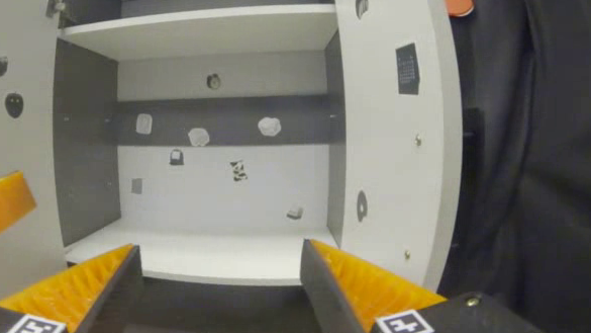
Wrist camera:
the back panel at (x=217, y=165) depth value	730 millimetres.
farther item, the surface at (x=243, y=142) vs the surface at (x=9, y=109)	The surface at (x=243, y=142).
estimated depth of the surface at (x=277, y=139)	729 millimetres.
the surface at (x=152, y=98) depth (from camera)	696 millimetres.
